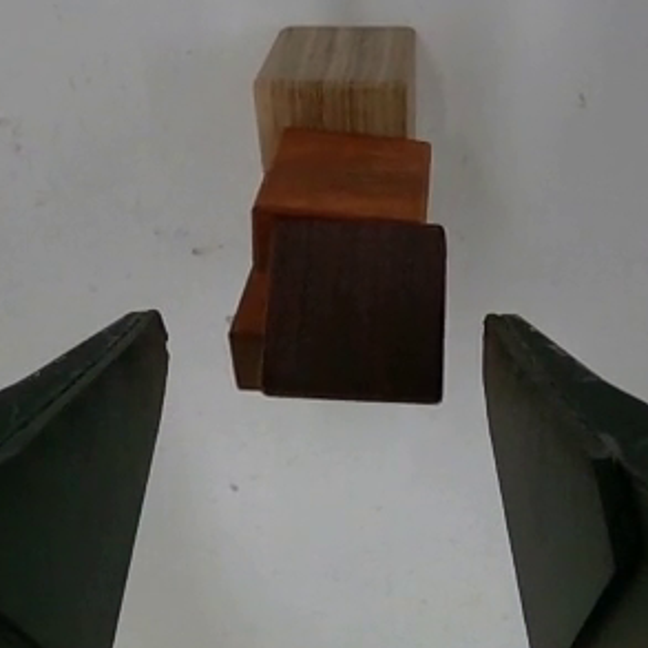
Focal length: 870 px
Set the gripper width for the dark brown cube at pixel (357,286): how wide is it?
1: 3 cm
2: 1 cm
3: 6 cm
1
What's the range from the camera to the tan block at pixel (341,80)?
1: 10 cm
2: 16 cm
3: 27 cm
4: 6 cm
2
